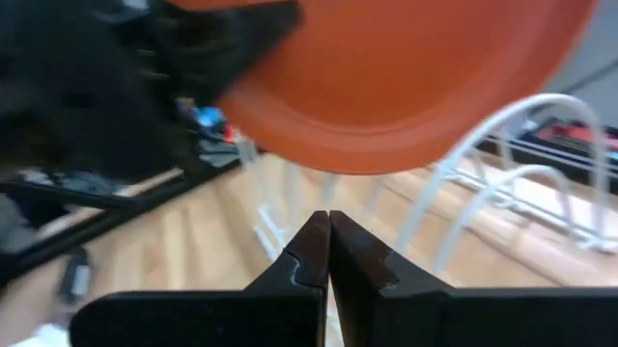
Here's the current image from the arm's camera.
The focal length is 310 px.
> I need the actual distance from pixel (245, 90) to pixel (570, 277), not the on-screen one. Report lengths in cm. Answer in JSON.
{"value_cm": 29.4}
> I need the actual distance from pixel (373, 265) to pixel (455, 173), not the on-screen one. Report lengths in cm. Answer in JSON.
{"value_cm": 38.5}
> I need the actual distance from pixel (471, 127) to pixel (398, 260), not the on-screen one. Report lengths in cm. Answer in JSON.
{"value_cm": 14.6}
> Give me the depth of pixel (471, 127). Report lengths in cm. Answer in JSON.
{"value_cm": 18.5}
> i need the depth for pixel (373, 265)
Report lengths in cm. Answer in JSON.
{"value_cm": 6.8}
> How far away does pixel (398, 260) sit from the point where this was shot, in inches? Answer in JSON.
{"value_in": 2.8}
